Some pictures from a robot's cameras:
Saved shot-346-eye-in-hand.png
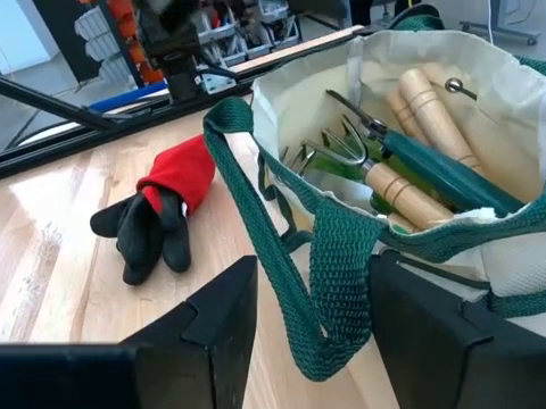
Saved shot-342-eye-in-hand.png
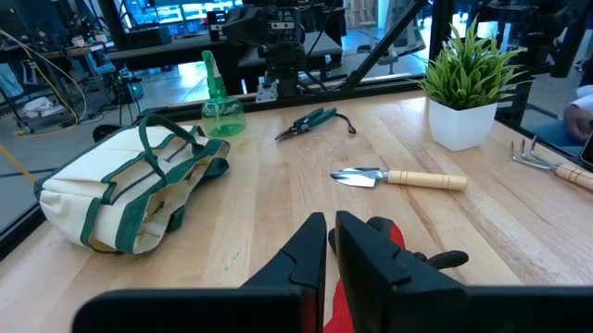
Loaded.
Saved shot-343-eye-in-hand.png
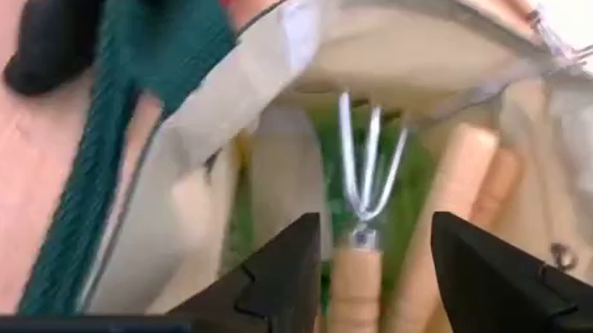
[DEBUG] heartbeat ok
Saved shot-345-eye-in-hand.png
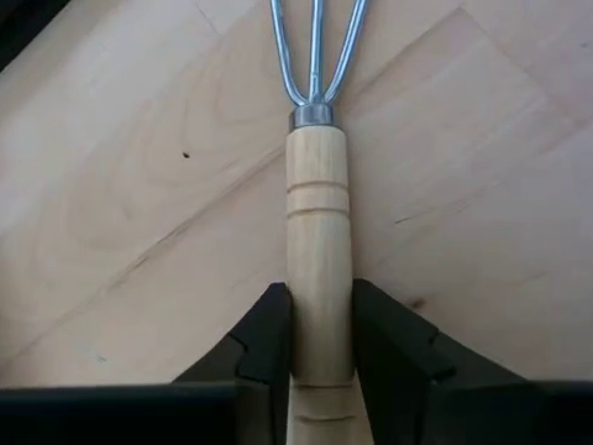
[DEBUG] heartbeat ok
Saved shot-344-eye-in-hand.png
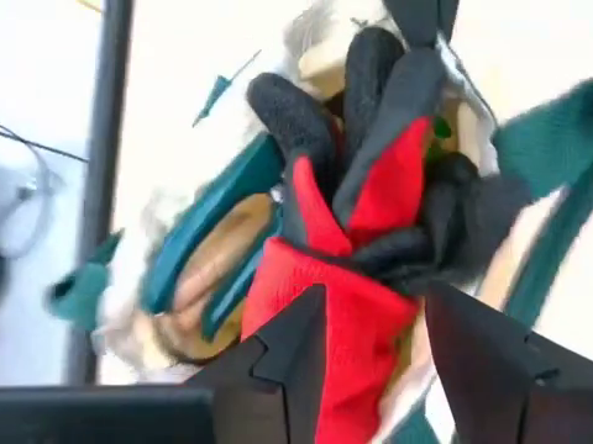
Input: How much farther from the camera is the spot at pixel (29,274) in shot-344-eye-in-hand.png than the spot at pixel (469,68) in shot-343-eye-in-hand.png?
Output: 1677 mm.
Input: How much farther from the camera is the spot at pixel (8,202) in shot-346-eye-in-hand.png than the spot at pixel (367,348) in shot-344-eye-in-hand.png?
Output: 402 mm.
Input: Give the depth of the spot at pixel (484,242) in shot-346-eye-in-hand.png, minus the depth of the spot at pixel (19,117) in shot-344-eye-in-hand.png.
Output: -1950 mm.
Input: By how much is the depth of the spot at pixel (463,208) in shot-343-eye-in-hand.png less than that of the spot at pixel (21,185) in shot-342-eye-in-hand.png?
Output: 2043 mm.
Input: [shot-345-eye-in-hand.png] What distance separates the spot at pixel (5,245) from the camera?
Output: 150 mm.
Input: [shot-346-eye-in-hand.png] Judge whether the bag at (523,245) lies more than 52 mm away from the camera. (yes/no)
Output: Yes.
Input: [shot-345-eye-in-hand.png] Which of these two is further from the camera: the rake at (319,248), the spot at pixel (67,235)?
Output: The spot at pixel (67,235).
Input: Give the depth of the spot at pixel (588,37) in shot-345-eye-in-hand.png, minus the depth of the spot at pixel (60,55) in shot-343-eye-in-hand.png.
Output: -107 mm.
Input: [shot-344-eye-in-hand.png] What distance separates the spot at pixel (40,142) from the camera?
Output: 1954 mm.
